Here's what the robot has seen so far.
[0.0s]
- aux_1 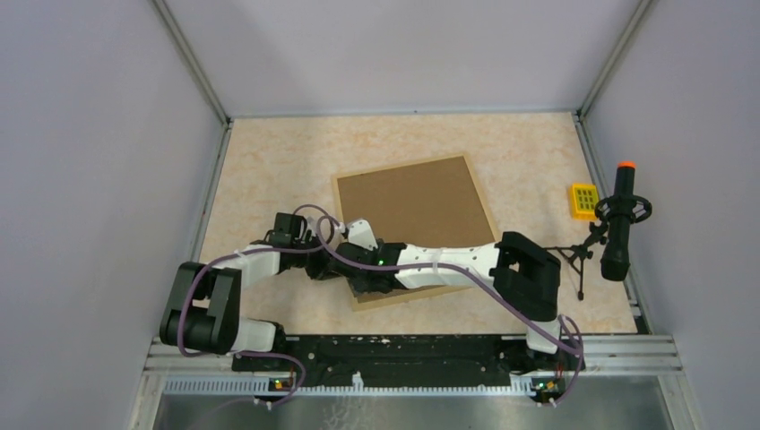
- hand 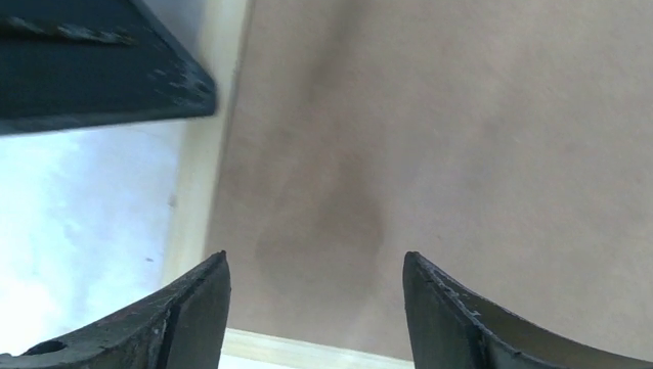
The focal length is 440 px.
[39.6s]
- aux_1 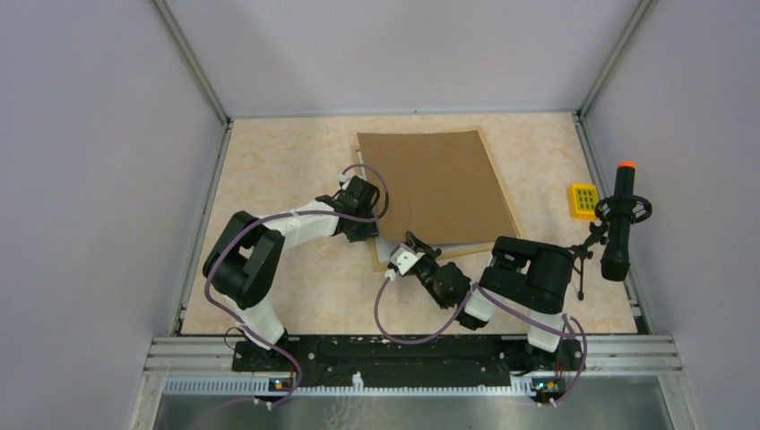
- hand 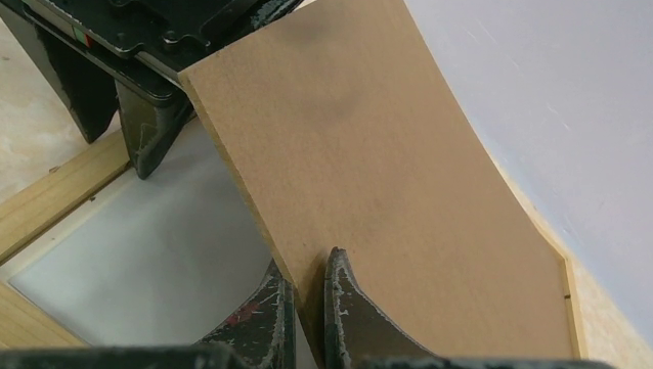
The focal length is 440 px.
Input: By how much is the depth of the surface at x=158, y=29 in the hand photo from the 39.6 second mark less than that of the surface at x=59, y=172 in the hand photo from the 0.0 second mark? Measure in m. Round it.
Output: 0.04 m.
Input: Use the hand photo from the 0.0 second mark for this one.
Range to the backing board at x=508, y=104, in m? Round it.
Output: About 0.17 m.
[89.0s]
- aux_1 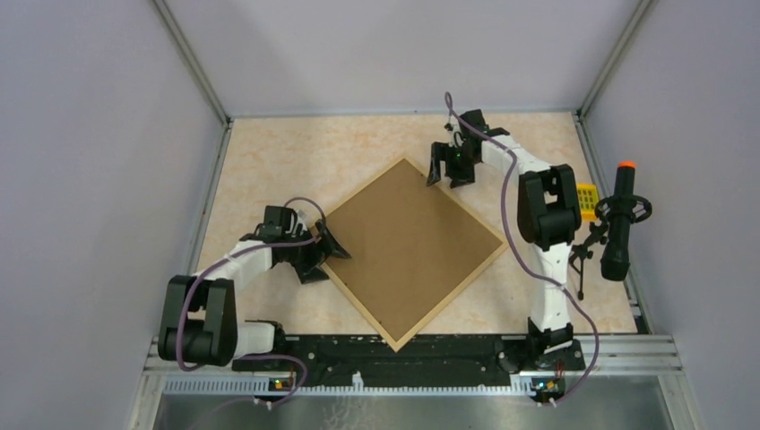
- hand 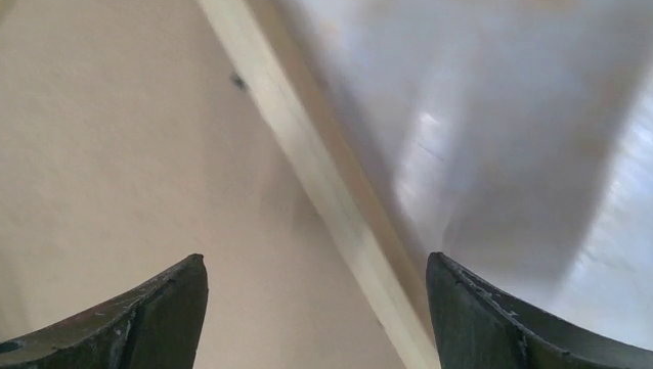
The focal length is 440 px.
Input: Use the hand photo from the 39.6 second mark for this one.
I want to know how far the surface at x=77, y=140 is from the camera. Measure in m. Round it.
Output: About 0.21 m.
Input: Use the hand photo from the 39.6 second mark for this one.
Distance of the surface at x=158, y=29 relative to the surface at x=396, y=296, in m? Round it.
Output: About 0.14 m.
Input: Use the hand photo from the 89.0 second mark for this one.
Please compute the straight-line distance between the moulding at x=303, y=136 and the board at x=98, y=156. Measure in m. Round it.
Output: About 0.11 m.
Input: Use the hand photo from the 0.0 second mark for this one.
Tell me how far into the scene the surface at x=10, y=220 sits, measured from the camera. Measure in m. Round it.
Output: About 0.18 m.
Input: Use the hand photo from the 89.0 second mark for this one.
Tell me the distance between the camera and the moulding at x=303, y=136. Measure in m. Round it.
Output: About 0.16 m.
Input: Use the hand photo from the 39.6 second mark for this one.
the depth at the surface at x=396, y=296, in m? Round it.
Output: About 0.19 m.
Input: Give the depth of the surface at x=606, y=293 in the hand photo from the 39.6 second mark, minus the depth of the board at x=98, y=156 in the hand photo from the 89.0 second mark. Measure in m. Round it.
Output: 0.39 m.
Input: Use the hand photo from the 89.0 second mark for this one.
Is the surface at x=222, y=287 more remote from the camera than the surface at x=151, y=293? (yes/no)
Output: Yes.
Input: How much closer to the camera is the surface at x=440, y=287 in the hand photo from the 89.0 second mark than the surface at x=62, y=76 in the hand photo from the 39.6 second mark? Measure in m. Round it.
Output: 0.04 m.
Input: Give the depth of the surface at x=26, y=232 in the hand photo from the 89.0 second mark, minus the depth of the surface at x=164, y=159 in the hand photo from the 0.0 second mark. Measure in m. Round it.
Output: 0.08 m.
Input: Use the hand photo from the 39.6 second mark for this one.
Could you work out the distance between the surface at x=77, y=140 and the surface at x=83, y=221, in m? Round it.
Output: About 0.05 m.
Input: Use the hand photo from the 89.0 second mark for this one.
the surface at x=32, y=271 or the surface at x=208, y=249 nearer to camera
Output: The surface at x=208, y=249.
